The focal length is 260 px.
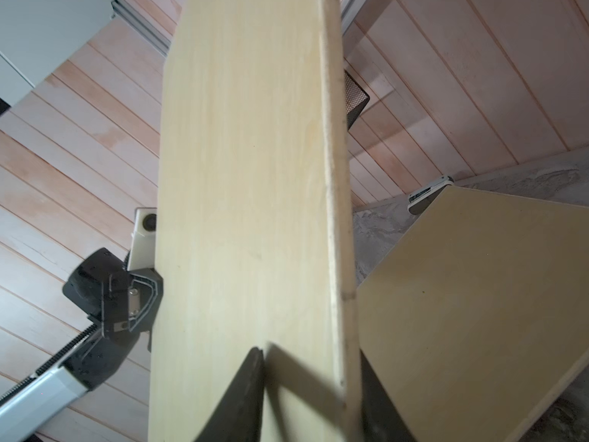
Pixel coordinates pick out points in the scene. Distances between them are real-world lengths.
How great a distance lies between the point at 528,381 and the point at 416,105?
0.44m

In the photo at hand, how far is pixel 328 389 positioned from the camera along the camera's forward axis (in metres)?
0.07

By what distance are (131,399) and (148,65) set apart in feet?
2.91

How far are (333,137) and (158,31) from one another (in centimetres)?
98.3

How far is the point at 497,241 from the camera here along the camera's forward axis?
32.6cm

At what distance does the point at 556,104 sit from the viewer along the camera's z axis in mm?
346

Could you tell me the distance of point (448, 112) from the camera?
0.46 meters

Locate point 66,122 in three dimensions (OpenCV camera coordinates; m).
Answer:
(-0.622, -0.254, 0.733)

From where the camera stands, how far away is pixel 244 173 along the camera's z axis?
110 mm

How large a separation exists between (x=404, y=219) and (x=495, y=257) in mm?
312

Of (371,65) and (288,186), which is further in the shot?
(371,65)

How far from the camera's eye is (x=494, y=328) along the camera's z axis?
0.26 metres

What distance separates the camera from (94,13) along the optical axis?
75.2cm

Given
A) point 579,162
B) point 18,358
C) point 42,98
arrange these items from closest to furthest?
point 579,162
point 18,358
point 42,98

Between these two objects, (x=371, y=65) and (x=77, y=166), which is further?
(x=77, y=166)

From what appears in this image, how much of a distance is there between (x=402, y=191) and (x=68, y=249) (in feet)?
2.95

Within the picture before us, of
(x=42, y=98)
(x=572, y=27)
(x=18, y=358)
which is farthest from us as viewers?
(x=42, y=98)

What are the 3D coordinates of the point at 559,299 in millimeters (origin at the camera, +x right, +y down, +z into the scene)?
(255, 70, 233)

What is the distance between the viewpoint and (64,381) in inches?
14.26

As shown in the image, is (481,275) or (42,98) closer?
(481,275)

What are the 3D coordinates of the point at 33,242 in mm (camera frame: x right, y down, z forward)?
(-657, 49, 685)

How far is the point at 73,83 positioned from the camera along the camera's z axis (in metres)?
0.75

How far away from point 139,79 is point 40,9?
0.26 metres
